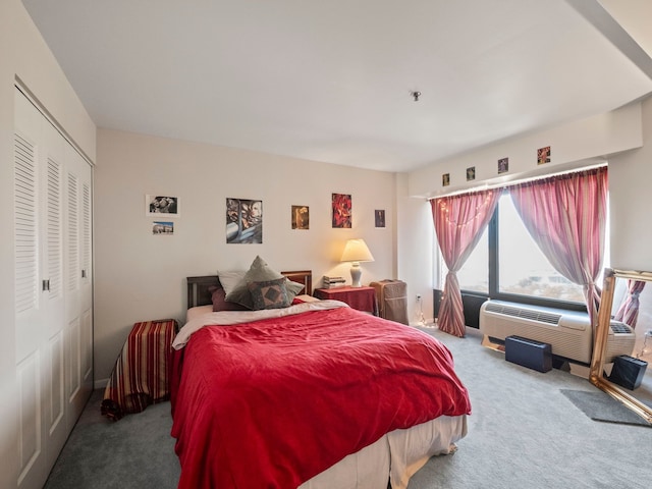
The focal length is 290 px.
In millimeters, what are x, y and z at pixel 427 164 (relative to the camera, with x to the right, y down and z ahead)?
(1535, -1211, 4336)

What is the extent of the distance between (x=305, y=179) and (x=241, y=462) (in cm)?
334

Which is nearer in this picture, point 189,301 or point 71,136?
point 71,136

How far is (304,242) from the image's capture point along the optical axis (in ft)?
13.1

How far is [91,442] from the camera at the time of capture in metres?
2.03

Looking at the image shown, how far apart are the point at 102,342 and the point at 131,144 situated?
206 cm

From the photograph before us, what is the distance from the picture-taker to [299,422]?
136cm

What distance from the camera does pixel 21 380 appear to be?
1.46m

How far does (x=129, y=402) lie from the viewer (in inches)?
95.7

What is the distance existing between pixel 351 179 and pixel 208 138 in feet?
6.86

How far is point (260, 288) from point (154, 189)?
1.59 m

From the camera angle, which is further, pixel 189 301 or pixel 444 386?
pixel 189 301

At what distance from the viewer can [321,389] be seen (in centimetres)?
146

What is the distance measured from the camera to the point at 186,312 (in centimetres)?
321

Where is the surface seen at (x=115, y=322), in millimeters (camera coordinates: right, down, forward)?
(-2148, 796, 2924)

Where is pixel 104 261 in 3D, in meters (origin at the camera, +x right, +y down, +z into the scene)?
(-2.24, 0.17, 2.89)

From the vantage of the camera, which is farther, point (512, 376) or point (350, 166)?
point (350, 166)

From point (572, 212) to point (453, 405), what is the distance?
2770 millimetres

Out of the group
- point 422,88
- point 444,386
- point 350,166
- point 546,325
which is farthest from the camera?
point 350,166

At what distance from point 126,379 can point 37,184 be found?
1.69 metres

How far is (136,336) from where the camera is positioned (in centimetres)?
252

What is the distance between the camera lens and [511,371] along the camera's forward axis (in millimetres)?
3117

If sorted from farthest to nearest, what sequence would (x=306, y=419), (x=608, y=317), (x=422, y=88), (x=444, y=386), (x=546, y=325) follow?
(x=546, y=325) → (x=608, y=317) → (x=422, y=88) → (x=444, y=386) → (x=306, y=419)
